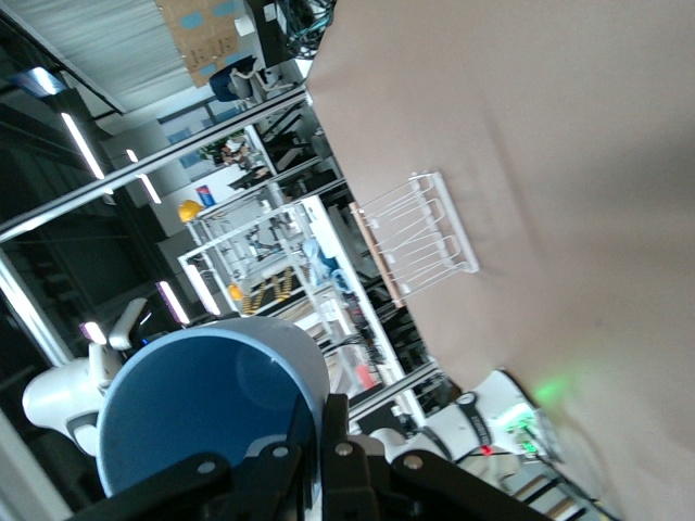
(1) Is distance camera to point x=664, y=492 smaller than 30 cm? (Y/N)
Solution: N.
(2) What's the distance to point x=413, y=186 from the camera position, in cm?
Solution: 101.4
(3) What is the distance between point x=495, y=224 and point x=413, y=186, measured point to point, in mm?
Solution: 305
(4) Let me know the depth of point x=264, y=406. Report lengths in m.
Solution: 0.227
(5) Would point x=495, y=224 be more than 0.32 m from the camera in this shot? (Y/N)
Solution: Y.
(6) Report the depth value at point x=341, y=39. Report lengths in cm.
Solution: 100.7
